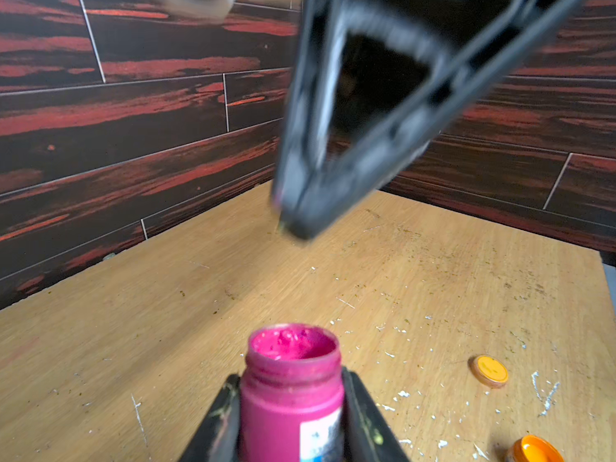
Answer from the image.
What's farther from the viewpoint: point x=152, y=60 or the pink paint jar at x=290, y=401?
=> I'd go with point x=152, y=60.
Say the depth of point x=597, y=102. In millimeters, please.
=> The camera is 492 mm from point x=597, y=102.
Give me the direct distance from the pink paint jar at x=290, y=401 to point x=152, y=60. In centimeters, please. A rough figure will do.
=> The distance is about 53 cm.
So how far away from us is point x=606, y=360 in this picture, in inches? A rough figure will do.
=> Estimated at 14 in.
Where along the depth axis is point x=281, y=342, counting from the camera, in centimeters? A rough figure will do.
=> Depth: 9 cm.
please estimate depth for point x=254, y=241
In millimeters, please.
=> About 523 mm from the camera.
